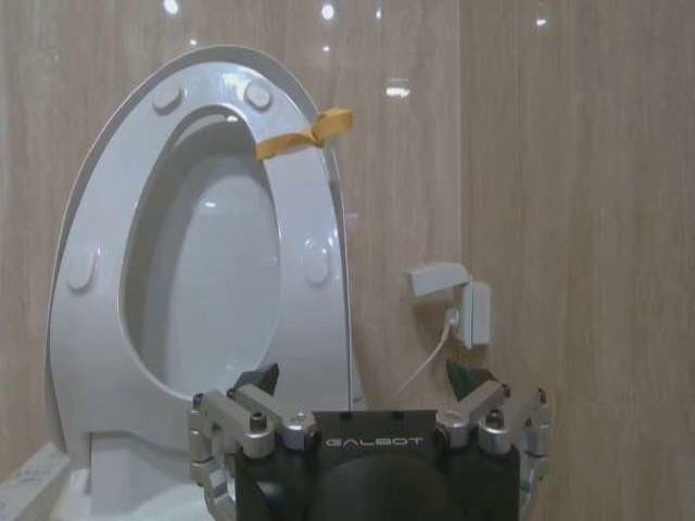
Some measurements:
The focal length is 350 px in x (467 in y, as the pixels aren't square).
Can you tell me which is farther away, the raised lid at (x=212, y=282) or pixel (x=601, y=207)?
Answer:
The raised lid at (x=212, y=282), I'd say.
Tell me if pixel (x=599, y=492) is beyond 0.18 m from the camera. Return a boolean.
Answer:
true
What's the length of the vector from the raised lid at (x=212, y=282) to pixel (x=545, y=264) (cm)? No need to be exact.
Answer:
About 48 cm, straight-line.
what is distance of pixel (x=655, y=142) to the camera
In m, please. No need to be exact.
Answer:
It's roughly 0.33 m from the lens.
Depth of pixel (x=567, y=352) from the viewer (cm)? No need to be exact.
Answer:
I'd say 44 cm.
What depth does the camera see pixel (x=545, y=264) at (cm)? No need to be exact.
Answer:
49 cm or so.
